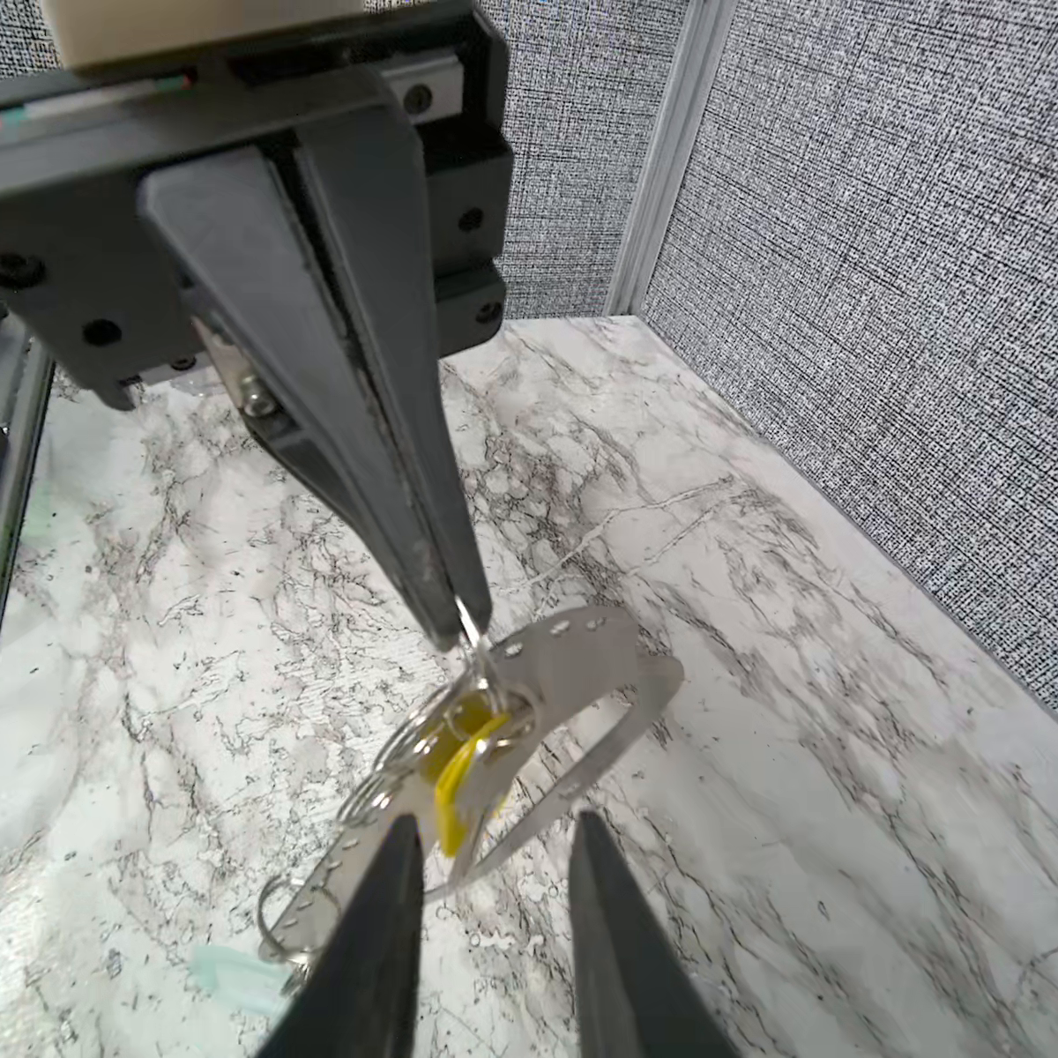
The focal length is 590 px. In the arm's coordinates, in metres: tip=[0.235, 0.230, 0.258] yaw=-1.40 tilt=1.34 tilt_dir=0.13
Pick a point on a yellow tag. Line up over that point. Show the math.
Yellow tag: pixel (451, 831)
Spot straight below the gripper: below the picture
Gap right in the picture ≈ -0.004 m
Gap up in the picture ≈ 0.012 m
Picture right, in the arm's axes = (cos(yaw), sin(yaw)) = (cos(-1.40), sin(-1.40)) = (0.170, -0.985)
Picture up, in the arm's axes = (-sin(yaw), cos(yaw)) = (0.985, 0.170)
Move = gap right × picture right + gap up × picture up = -0.004 × (0.170, -0.985) + 0.012 × (0.985, 0.170) = (0.011, 0.006) m
Goal = tip + move = (0.235, 0.230) + (0.011, 0.006) = (0.246, 0.236) m
Distance to move = √(0.011² + 0.006²) = 0.013 m
Already lined up (within 0.02 m)? 0.013 < 0.02, so yes
